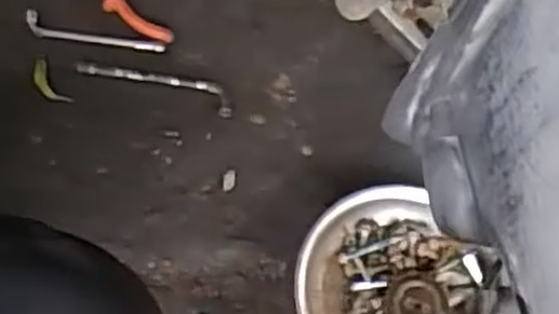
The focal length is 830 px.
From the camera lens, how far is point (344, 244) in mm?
806

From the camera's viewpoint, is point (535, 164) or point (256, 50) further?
point (256, 50)

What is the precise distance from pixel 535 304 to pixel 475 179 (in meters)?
0.05

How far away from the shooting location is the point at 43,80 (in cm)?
86.0

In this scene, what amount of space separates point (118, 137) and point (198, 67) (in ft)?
0.38

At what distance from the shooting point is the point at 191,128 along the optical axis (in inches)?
33.86

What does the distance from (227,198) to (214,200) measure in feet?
0.04

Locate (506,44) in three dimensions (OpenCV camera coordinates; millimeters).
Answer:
(70, -35, 257)

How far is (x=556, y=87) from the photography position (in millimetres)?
236

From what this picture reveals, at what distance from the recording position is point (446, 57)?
302 mm

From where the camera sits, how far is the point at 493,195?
27.5cm

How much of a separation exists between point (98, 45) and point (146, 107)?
0.297ft

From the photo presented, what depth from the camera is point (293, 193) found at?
83.3 centimetres

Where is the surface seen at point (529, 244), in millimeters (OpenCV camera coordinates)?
(77, 27, 256)

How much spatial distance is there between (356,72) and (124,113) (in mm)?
249

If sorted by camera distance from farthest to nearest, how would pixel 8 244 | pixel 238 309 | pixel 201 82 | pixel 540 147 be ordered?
pixel 201 82, pixel 238 309, pixel 8 244, pixel 540 147

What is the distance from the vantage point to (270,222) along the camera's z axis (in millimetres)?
822

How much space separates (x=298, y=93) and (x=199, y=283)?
0.754ft

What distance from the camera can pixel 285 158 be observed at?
2.800 ft

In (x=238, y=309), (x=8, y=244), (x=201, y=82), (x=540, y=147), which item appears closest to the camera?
(x=540, y=147)

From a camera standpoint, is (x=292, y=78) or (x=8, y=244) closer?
(x=8, y=244)

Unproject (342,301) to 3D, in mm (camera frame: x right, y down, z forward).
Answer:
(60, 138, 789)

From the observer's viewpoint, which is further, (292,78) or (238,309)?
(292,78)
